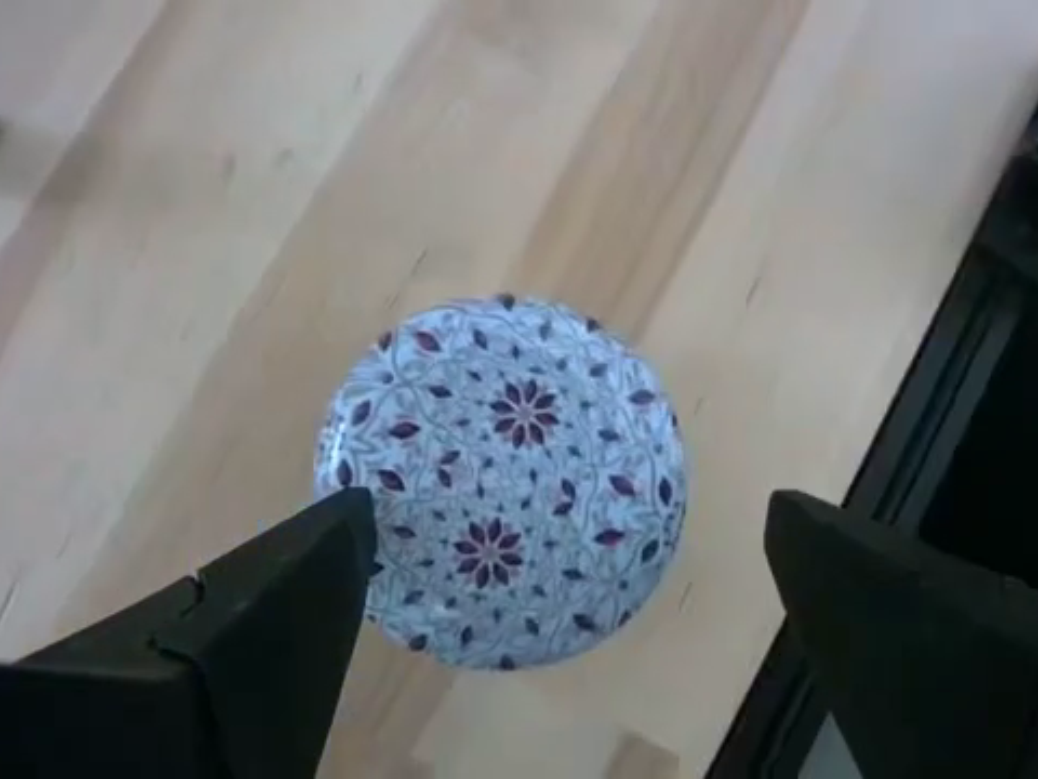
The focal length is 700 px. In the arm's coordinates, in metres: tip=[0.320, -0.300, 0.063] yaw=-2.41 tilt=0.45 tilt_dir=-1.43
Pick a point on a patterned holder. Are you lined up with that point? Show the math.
Patterned holder: at (504, 481)
Where the gripper would land: (561, 513)
Offset right in the image ≈ -0.010 m
Offset up in the image ≈ 0.005 m
Image right, in the arm's axes = (cos(yaw), sin(yaw)) = (cos(-2.41), sin(-2.41)) = (-0.744, -0.668)
Image up, in the arm's axes = (-sin(yaw), cos(yaw)) = (0.668, -0.744)
Move = offset right × image right + offset up × image up = -0.010 × (-0.744, -0.668) + 0.005 × (0.668, -0.744) = (0.011, 0.003) m
Target = tip + move = (0.320, -0.300) + (0.011, 0.003) = (0.331, -0.297) m
Distance to move = √(0.011² + 0.003²) = 0.011 m
Lined up (within 0.02 m)? 0.011 < 0.02, so yes
